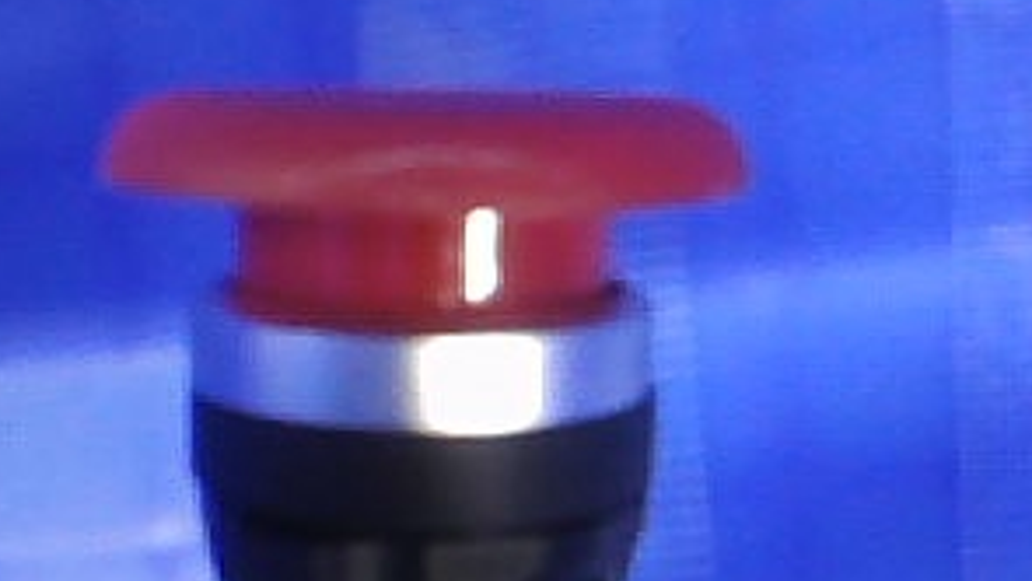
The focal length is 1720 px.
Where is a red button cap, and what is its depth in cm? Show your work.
Location: (404, 211)
Endpoints: (425, 92), (425, 327)
Size in the image = 327 - 92 = 235 px
Actual size ~ 1.2 cm
Depth = focal length * actual size / size in the image = 1720 * 1.2 / 235 = 8.8 cm
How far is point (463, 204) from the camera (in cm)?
8.9
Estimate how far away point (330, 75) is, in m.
0.177
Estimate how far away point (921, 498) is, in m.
0.166
